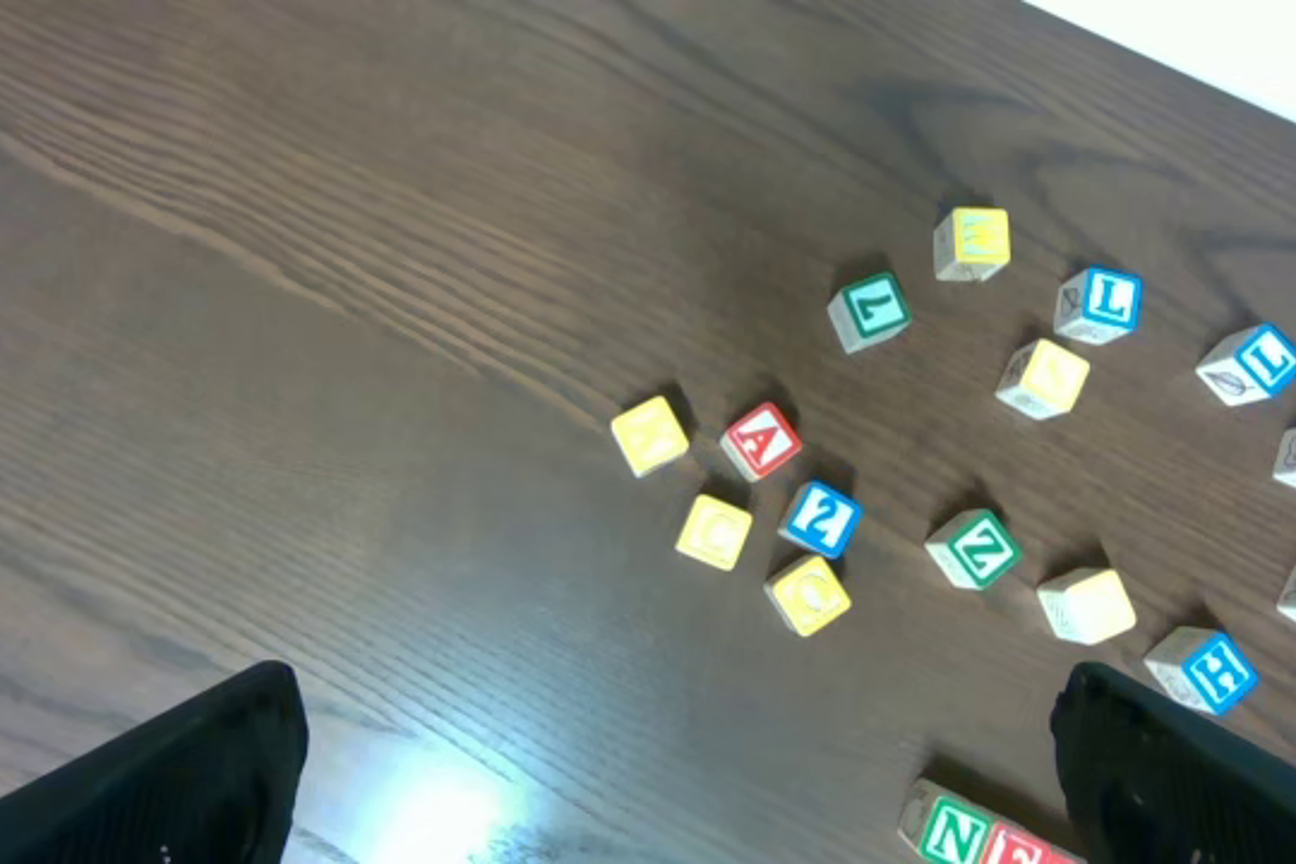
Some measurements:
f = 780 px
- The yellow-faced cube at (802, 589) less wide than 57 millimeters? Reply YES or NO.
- YES.
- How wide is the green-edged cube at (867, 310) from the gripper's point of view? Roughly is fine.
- 4 centimeters wide.
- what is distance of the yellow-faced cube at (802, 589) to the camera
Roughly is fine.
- The yellow-faced cube at (802, 589) sits about 39 centimeters away.
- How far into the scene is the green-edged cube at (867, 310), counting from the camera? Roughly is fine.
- That's 41 centimeters.
